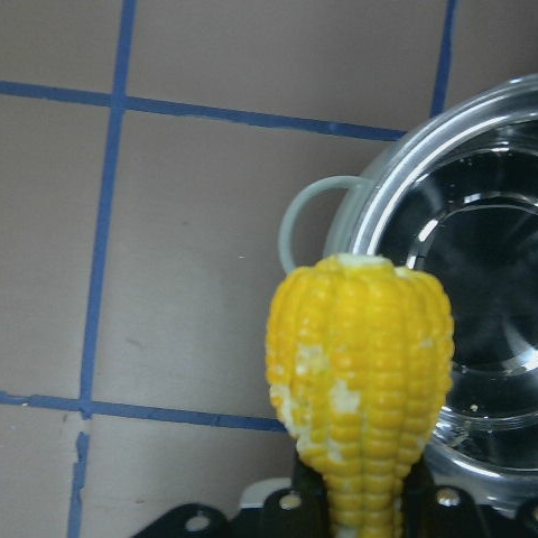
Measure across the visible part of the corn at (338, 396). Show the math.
Real size ~ 4.6 cm
Endpoints: (270, 396), (444, 396)
Apparent size = 444 - 270 = 174 px
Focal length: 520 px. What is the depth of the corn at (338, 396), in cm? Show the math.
Depth = focal length * real size / apparent size = 520 * 4.6 / 174 = 13.7 cm
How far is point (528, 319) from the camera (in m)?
0.378
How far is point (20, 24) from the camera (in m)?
0.382
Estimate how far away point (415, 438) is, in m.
0.130
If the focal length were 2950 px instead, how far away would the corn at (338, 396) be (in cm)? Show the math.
Depth = focal length * real size / apparent size = 2950 * 4.6 / 174 = 78.0 cm
